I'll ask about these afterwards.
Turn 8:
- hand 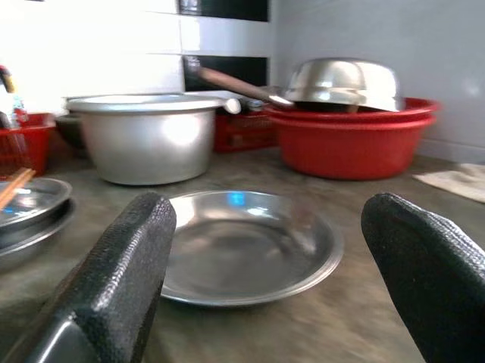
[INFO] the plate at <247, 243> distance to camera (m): 0.297
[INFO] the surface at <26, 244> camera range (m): 0.251
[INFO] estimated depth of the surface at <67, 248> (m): 0.297
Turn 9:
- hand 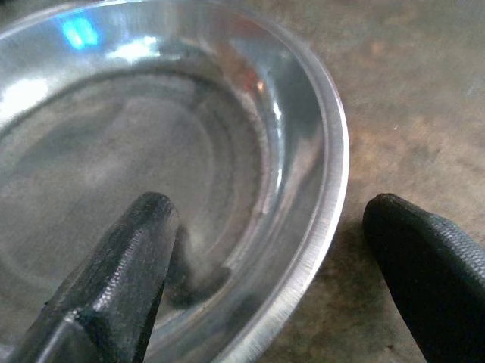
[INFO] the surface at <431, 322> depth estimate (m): 0.069
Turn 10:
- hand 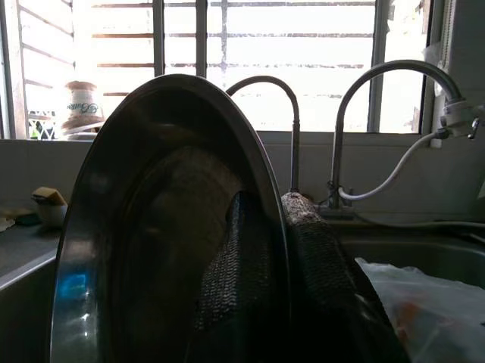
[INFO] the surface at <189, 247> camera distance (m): 0.157
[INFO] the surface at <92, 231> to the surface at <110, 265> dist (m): 0.025
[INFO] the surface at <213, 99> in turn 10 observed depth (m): 0.106
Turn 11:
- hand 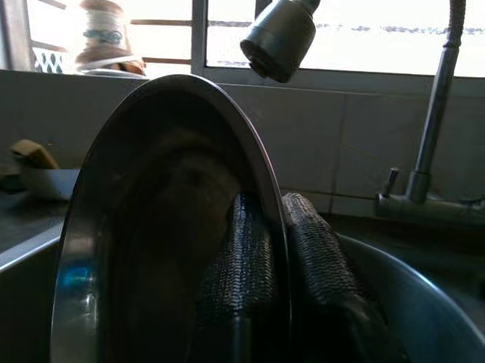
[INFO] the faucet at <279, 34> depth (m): 0.218
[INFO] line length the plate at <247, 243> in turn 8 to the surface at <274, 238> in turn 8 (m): 0.028
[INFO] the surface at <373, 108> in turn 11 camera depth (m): 0.445
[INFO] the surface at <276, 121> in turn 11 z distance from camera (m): 0.480
